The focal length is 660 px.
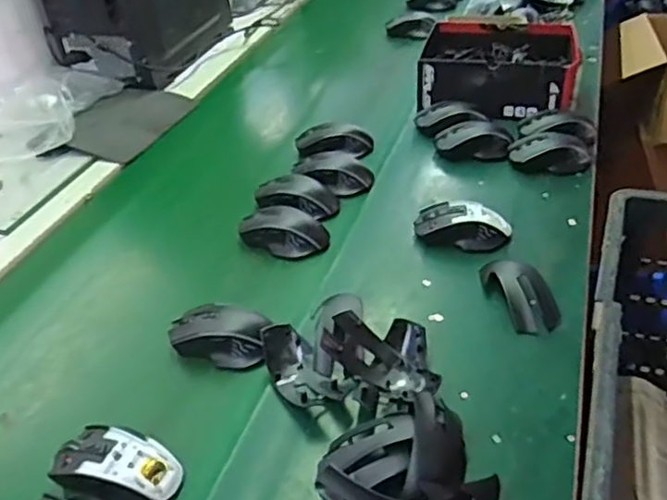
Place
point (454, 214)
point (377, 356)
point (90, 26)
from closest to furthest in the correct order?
point (377, 356) → point (454, 214) → point (90, 26)

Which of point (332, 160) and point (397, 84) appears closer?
point (332, 160)

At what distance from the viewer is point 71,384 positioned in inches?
27.98

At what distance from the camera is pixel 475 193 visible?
3.084 feet

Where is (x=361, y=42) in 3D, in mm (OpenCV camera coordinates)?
(65, -450, 1499)

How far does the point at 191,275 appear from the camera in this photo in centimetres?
84.2

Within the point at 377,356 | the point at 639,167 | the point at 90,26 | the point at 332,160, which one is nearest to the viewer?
the point at 377,356

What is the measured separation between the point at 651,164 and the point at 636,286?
1.068 meters

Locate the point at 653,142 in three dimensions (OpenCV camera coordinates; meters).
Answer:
(0.826, -0.270, 1.698)

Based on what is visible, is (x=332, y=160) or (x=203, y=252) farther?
(x=332, y=160)

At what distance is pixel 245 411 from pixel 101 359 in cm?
20.5

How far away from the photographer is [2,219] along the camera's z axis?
3.093ft

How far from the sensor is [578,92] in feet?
3.723

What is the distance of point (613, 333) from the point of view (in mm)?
578

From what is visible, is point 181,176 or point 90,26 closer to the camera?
point 181,176

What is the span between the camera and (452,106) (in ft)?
3.455

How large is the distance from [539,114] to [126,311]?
67.8 cm

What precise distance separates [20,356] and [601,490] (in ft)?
2.005

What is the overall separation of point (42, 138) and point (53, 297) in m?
0.360

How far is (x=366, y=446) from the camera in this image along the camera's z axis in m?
0.550

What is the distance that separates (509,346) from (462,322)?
0.200 ft

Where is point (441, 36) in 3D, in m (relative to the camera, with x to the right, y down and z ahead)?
(0.198, -0.380, 1.224)

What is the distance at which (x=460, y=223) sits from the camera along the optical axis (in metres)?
0.791
